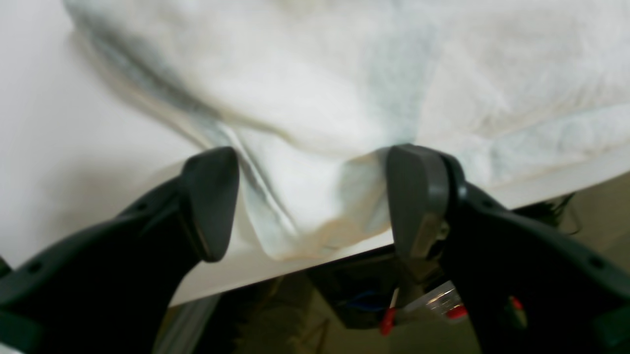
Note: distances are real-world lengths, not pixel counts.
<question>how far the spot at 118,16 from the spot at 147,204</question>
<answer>Around 95mm</answer>
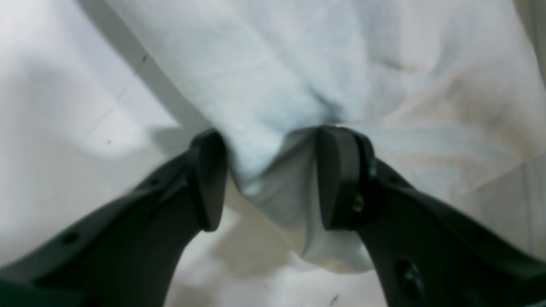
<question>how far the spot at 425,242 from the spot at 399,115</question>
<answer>Around 77mm</answer>
